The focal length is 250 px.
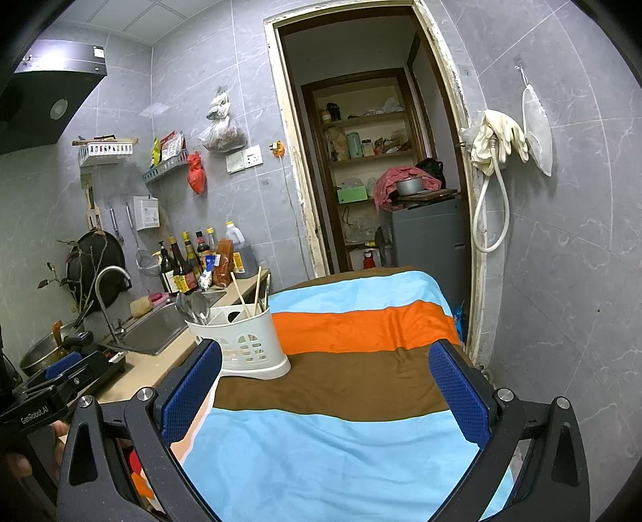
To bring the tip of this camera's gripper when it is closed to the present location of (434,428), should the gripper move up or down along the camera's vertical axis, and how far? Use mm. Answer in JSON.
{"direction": "down", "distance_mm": 164}

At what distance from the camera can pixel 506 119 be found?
0.510 metres

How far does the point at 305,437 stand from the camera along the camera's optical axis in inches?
10.61

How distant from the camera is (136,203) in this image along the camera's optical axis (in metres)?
0.881

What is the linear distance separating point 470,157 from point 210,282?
122.5 centimetres

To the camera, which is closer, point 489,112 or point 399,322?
point 399,322

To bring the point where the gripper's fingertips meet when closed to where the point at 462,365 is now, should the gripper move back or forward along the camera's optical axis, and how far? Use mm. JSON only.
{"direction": "back", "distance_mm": 46}

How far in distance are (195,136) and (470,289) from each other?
152.8 centimetres

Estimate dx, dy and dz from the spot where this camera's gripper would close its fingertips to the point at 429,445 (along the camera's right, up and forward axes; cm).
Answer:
(12.8, -17.3, 9.2)

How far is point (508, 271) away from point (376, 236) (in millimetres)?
1209

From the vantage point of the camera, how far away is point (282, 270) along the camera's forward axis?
1.103 m

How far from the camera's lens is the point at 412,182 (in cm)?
147.7

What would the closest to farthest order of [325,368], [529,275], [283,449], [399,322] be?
1. [283,449]
2. [325,368]
3. [399,322]
4. [529,275]

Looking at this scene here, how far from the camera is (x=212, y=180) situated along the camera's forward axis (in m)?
1.011

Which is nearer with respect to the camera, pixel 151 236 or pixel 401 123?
pixel 151 236

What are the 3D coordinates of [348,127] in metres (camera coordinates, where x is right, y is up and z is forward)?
(0.245, 1.340, 2.024)

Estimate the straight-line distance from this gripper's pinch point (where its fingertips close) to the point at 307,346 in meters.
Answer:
0.387

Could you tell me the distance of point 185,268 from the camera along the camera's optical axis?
0.974 meters

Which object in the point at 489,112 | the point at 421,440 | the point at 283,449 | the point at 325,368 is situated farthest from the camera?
the point at 489,112

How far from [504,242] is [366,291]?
71.0 centimetres

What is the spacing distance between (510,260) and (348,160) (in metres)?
1.650

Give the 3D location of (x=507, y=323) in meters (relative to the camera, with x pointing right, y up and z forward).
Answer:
(0.842, -0.241, 0.875)

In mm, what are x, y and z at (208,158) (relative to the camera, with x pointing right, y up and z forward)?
(-532, 524, 977)

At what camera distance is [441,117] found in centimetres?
131.0

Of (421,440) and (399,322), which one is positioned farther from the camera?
(399,322)

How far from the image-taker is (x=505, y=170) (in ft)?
2.297

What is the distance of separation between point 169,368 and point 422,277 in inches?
27.63
